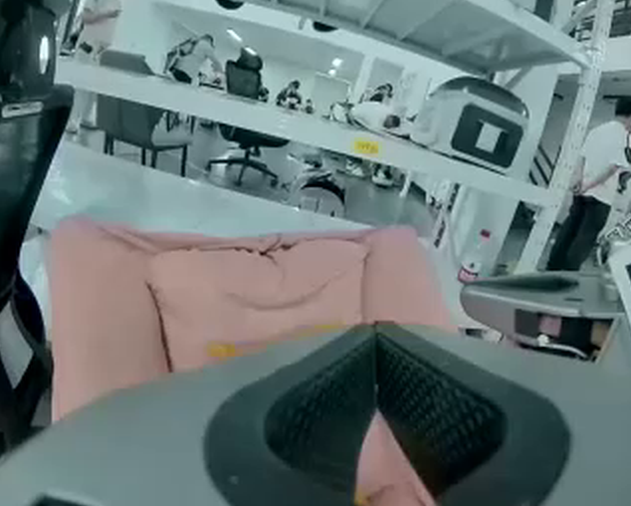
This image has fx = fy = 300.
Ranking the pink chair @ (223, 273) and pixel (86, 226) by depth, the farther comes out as the pink chair @ (223, 273).
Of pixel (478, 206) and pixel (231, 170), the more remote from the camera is pixel (231, 170).
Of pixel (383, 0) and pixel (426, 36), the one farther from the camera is pixel (426, 36).
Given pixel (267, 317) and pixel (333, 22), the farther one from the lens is pixel (333, 22).
